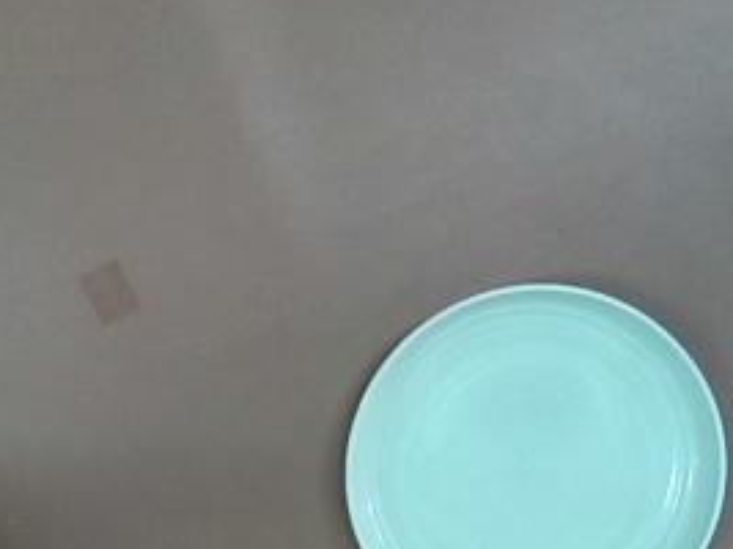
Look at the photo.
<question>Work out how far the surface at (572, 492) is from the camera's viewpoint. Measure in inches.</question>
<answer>22.5 inches</answer>
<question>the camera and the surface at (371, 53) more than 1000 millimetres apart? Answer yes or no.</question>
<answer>no</answer>
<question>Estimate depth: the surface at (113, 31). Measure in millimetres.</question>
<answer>574 millimetres</answer>
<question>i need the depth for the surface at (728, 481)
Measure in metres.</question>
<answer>0.580 metres</answer>
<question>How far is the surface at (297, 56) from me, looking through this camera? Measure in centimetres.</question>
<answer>57.6 centimetres</answer>
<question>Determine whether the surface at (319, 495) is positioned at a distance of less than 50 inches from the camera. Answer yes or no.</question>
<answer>yes</answer>
